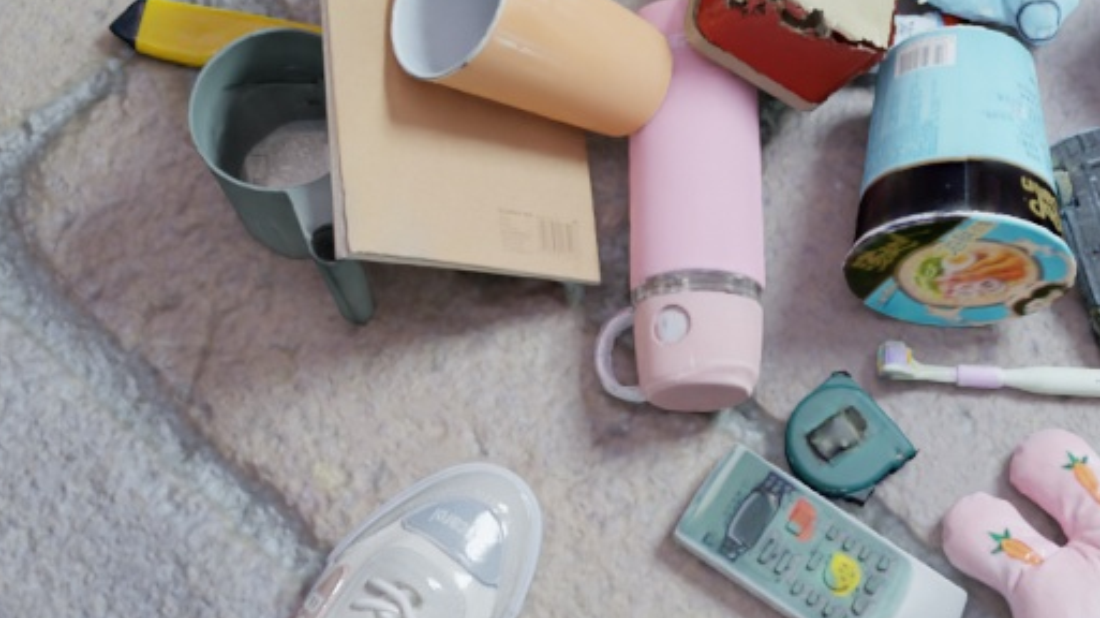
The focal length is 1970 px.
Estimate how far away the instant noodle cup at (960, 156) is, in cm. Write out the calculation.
Endpoints: (960, 23), (960, 327)
Actual span ~ 14.8 cm
Span in pixels = 327 - 23 = 304 px
Depth = focal length * actual span / span in pixels = 1970 * 14.8 / 304 = 95.9 cm
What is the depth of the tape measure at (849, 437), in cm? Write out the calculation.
Endpoints: (800, 400), (878, 486)
Actual span ~ 5.5 cm
Span in pixels = sqrt((878 - 800)**2 + (486 - 400)**2) = 116 px
Depth = focal length * actual span / span in pixels = 1970 * 5.5 / 116 = 93.4 cm
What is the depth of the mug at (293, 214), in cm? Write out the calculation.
Endpoints: (291, 27), (349, 321)
Actual span ~ 14.4 cm
Span in pixels = sqrt((349 - 291)**2 + (321 - 27)**2) = 300 px
Depth = focal length * actual span / span in pixels = 1970 * 14.4 / 300 = 94.6 cm
